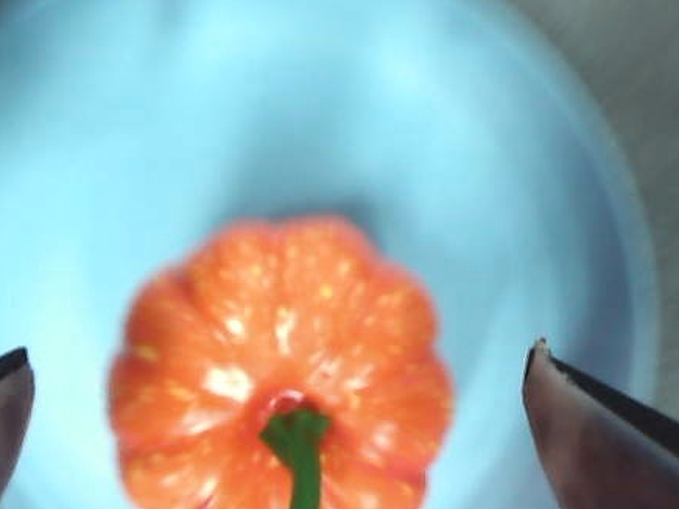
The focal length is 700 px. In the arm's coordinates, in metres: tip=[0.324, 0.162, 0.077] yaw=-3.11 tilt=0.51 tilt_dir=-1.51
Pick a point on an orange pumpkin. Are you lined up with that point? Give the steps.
Orange pumpkin: at (284, 391)
Going straight down, the gripper lands at: (281, 364)
Gap right in the picture ≈ 0.000 m
Gap up in the picture ≈ -0.005 m
Picture right, in the arm's axes = (cos(yaw), sin(yaw)) = (cos(-3.11), sin(-3.11)) = (-1.000, -0.032)
Picture up, in the arm's axes = (-sin(yaw), cos(yaw)) = (0.032, -1.000)
Move = gap right × picture right + gap up × picture up = 0.000 × (-1.000, -0.032) + (-0.005) × (0.032, -1.000) = (0.000, 0.005) m
Goal = tip + move = (0.324, 0.162) + (0.000, 0.005) = (0.324, 0.167) m
Length of the move = √(0.000² + 0.005²) = 0.005 m
Lined up (within 0.02 m)? 0.005 < 0.02, so yes
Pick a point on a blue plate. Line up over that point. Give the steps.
Blue plate: at (239, 63)
Going straight down, the gripper lands at: (281, 364)
Gap right in the picture ≈ -0.014 m
Gap up in the picture ≈ 0.082 m
Picture right, in the arm's axes = (cos(yaw), sin(yaw)) = (cos(-3.11), sin(-3.11)) = (-1.000, -0.032)
Picture up, in the arm's axes = (-sin(yaw), cos(yaw)) = (0.032, -1.000)
Move = gap right × picture right + gap up × picture up = -0.014 × (-1.000, -0.032) + 0.082 × (0.032, -1.000) = (0.017, -0.082) m
Goal = tip + move = (0.324, 0.162) + (0.017, -0.082) = (0.341, 0.080) m
Length of the move = √(0.017² + (-0.082)²) = 0.084 m
Lined up before the move (within 0.02 m)? 0.084 ≥ 0.02, so no
